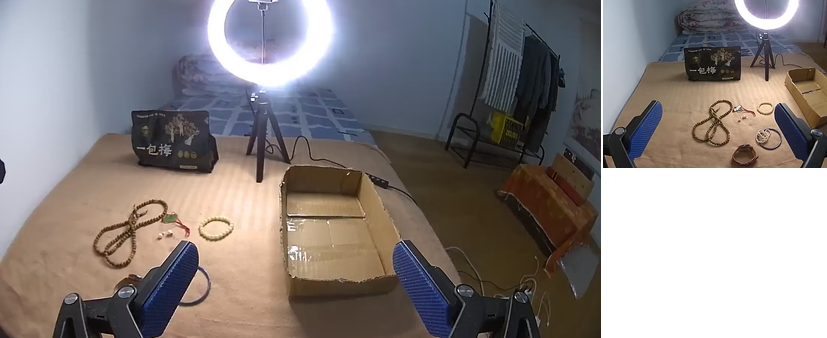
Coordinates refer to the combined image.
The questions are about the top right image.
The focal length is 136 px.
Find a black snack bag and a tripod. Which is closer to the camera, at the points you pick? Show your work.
Black snack bag: pixel (713, 64), depth: about 57.1 cm
Tripod: pixel (766, 0), depth: about 47.1 cm
Comparison: 47.1 < 57.1
Closer to the camera: tripod
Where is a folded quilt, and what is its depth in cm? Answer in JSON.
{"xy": [710, 15], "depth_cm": 123.7}
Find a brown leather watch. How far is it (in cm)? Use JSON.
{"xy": [744, 154], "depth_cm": 28.8}
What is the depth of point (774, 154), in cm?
27.4
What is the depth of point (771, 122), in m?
0.37
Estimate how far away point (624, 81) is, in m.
0.48
